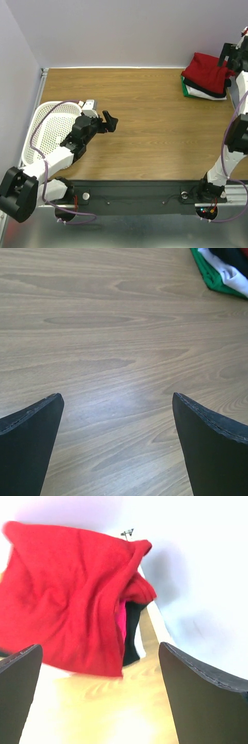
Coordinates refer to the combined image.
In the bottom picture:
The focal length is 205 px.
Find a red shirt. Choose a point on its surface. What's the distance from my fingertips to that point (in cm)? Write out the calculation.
Where the fingertips would meet: pixel (99, 648), depth ≈ 14.9 cm
Red shirt: pixel (64, 594), depth ≈ 29.5 cm
Ahead = object depth - fingertip depth = 29.5 - 14.9 = 14.6 cm
Right of the fingertips ≈ -5.6 cm
Down from the fingertips ≈ -5.8 cm
Straight-line distance = √(ahead² + right² + down²) = √(14.6² + (-5.6)² + (-5.8)²) = 16.7 cm
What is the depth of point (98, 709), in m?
0.386
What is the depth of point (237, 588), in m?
0.209
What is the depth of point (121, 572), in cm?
28.9
